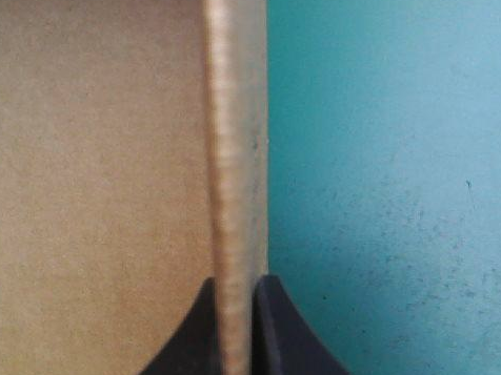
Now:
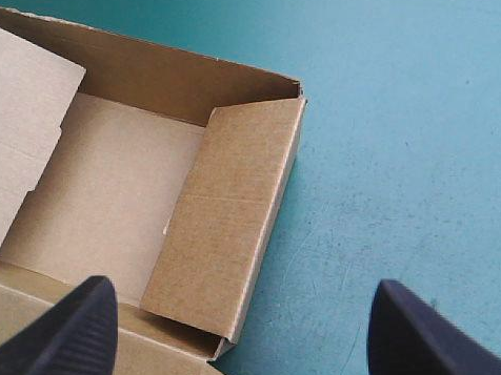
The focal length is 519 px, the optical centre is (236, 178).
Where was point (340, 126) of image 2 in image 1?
[372, 162]
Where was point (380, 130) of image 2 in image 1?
[429, 166]
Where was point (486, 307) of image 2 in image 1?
out of view
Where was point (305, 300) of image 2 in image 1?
out of view
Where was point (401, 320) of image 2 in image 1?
on the gripper
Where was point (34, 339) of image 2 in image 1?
on the gripper
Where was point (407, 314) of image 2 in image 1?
on the gripper
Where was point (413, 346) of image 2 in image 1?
on the gripper
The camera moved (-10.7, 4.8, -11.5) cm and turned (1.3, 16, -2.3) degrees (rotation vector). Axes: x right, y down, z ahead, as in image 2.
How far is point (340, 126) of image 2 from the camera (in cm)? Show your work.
In image 1: (372, 162)
Lens distortion: small
With the camera's turn undone = (372, 162) rotated by (-1.3, -16, 2.3) degrees = (224, 177)
Disparity in x = 224 - 340 = -116 px
Pixels from centre = 224 - 236 = -12 px
Depth = (focal length · move right - pixels from centre · move ahead) / disparity = (519 · (-10.7) - (-12) · (-11.5)) / (-116) = (-5553.3 - 138) / (-116) = -5691.3 / (-116) = 49.1 cm
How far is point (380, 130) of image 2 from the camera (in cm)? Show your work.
In image 1: (429, 166)
Lens distortion: small
With the camera's turn undone = (429, 166) rotated by (-1.3, -16, 2.3) degrees = (276, 183)
Disparity in x = 276 - 380 = -104 px
Pixels from centre = 276 - 236 = 40 px
Depth = (focal length · move right - pixels from centre · move ahead) / disparity = (519 · (-10.7) - 40 · (-11.5)) / (-104) = (-5553.3 - (-460)) / (-104) = -5093.3 / (-104) = 49.0 cm
